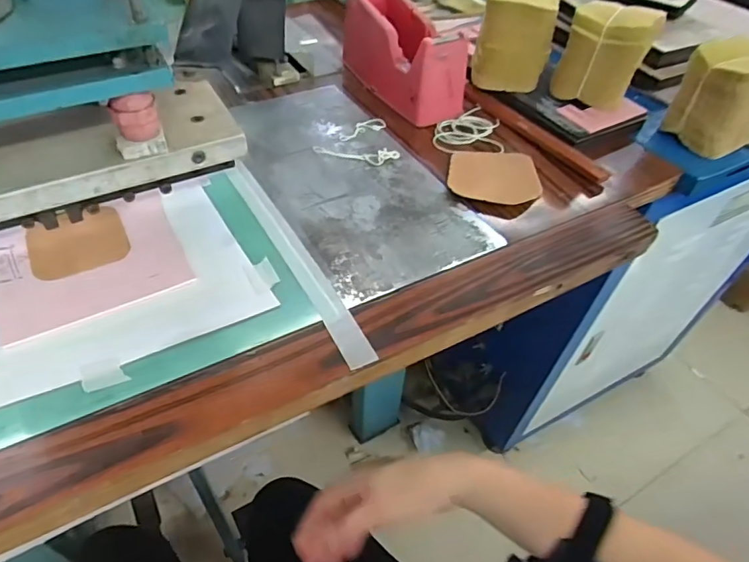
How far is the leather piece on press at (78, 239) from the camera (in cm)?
46.5
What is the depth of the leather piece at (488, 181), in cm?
54.6
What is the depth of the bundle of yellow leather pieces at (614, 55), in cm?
58.3
